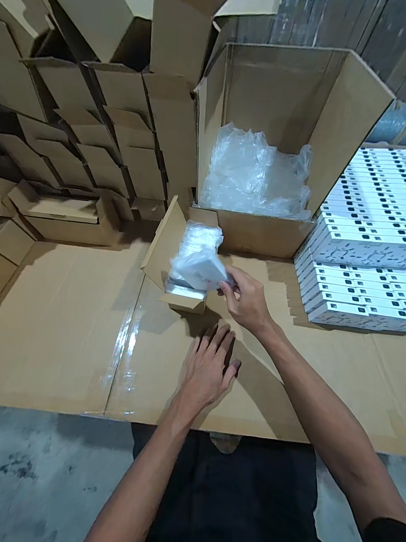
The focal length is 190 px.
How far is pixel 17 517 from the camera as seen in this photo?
2.522ft

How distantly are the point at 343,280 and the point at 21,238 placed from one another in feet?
2.797

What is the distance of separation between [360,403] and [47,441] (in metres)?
1.251

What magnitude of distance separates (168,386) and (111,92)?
610mm

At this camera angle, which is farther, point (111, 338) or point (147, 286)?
point (147, 286)

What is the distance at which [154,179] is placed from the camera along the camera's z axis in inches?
20.31

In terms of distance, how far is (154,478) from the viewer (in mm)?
303

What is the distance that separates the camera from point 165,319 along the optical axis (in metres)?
0.481

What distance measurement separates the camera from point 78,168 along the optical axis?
0.532 m

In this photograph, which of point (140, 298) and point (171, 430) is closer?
point (171, 430)

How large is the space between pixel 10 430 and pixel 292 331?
4.395 ft

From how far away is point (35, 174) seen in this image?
543 millimetres

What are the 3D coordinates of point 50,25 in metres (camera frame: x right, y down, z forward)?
(-0.241, -0.388, 0.305)

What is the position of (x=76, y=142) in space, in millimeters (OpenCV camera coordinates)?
(-309, -314, 471)

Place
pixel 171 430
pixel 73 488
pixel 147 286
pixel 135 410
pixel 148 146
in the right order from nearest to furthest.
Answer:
pixel 171 430
pixel 135 410
pixel 148 146
pixel 147 286
pixel 73 488

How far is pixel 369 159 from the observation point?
56.4 cm

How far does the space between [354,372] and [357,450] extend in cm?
21.0

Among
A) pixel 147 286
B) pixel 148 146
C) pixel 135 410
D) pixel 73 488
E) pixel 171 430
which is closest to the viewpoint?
pixel 171 430

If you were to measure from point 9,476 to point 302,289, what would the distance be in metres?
1.400

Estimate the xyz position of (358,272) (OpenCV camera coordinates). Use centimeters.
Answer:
(37.8, 0.3, 46.7)

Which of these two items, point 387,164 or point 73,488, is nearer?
point 387,164

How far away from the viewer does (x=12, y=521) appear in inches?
30.01

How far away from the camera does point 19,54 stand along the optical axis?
1.094ft
